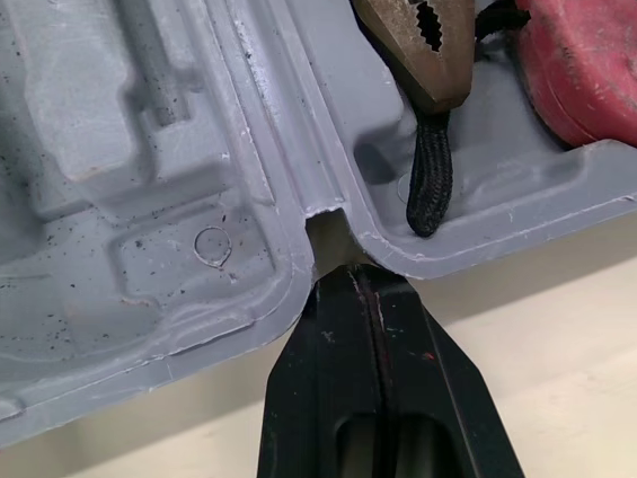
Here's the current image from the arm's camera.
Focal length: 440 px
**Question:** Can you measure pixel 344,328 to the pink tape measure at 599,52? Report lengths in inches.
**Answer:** Approximately 3.0 inches.

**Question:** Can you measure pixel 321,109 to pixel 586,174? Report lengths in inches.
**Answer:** Approximately 2.2 inches.

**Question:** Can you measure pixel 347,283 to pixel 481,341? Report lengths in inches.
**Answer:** Approximately 1.5 inches.

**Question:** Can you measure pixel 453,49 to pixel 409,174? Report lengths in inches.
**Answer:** Approximately 1.1 inches.

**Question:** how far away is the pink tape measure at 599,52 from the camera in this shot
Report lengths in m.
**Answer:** Close to 0.089 meters.

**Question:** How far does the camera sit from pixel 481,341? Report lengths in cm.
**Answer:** Estimated at 10.0 centimeters.

